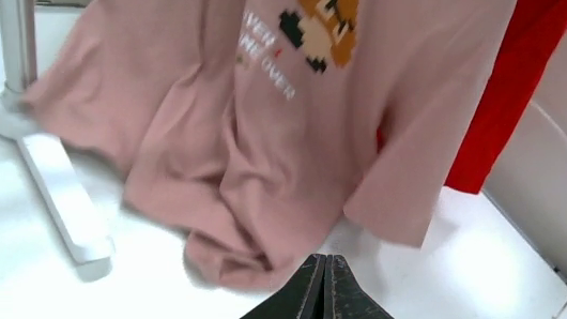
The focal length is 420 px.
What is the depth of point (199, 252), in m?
0.42
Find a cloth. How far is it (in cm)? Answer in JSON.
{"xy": [217, 28], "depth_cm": 48.9}
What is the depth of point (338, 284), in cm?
10.9
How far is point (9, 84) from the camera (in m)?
0.38
